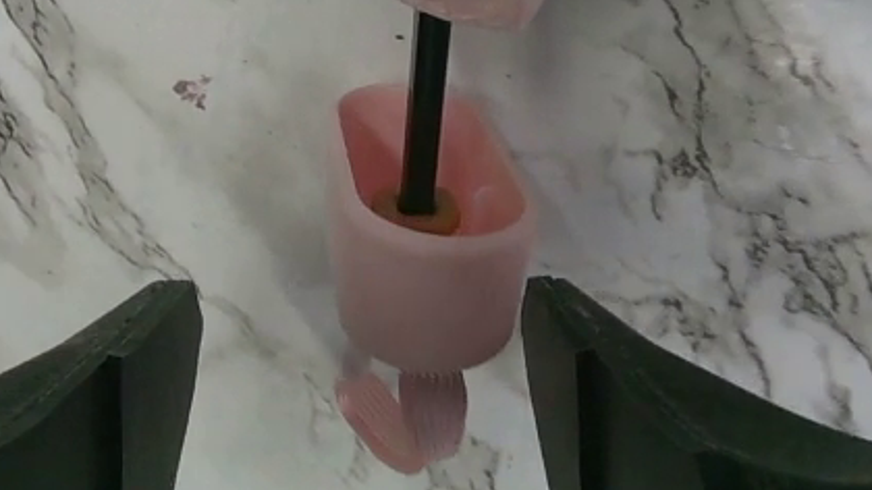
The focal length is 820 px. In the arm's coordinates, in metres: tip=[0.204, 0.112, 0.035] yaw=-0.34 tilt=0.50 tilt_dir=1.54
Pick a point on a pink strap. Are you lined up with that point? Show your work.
Pink strap: pixel (410, 430)
Going straight down, the gripper lands at: (360, 298)
Gap right in the picture ≈ 0.008 m
Gap up in the picture ≈ -0.027 m
Picture right, in the arm's axes = (cos(yaw), sin(yaw)) = (cos(-0.34), sin(-0.34)) = (0.943, -0.333)
Picture up, in the arm's axes = (-sin(yaw), cos(yaw)) = (0.333, 0.943)
Move = gap right × picture right + gap up × picture up = 0.008 × (0.943, -0.333) + (-0.027) × (0.333, 0.943) = (-0.001, -0.028) m
New position = tip + move = (0.204, 0.112) + (-0.001, -0.028) = (0.203, 0.084) m
Distance to move = √((-0.001)² + (-0.028)²) = 0.028 m
Lined up (within 0.02 m)? 0.028 ≥ 0.02, so no
